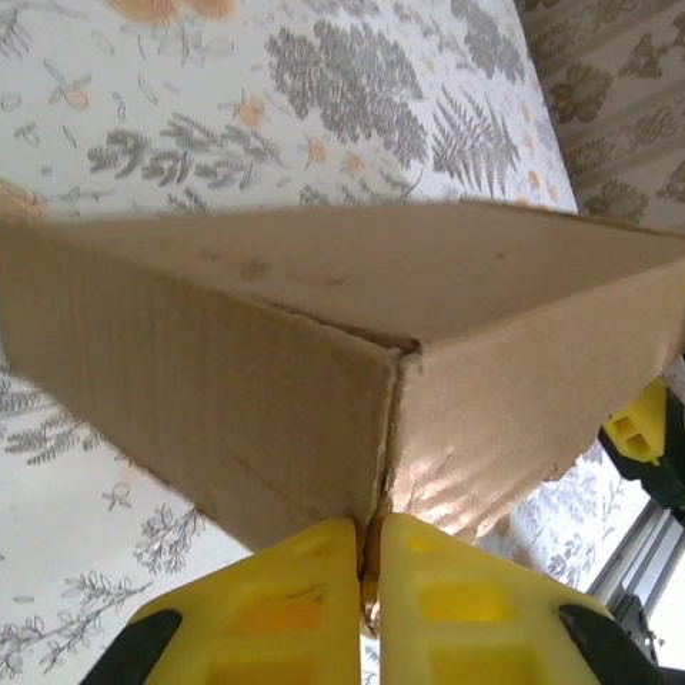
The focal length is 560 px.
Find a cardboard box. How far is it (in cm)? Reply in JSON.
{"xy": [307, 367], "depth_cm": 9.4}
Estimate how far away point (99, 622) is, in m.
0.190
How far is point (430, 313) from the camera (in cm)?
10.5
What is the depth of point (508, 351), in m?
0.109
